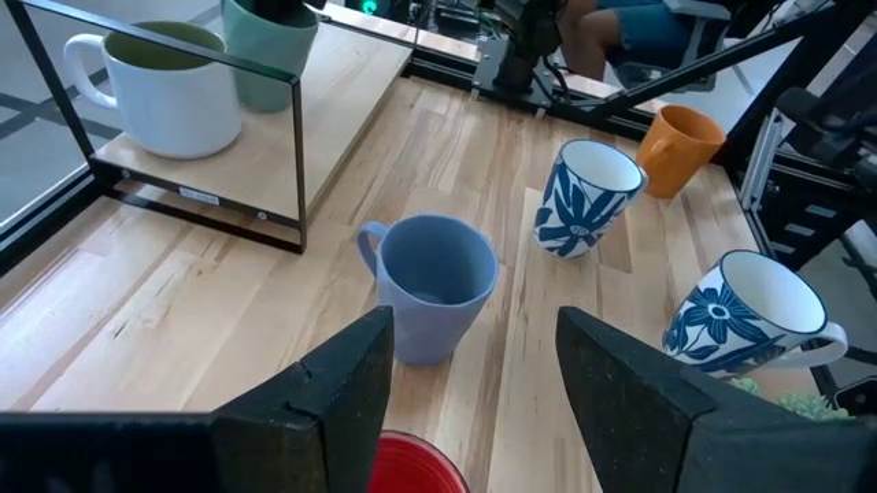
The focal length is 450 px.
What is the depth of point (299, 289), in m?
0.394
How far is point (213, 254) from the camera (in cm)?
40.2
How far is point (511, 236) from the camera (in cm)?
49.9
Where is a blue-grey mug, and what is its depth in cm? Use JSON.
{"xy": [436, 286], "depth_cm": 39.3}
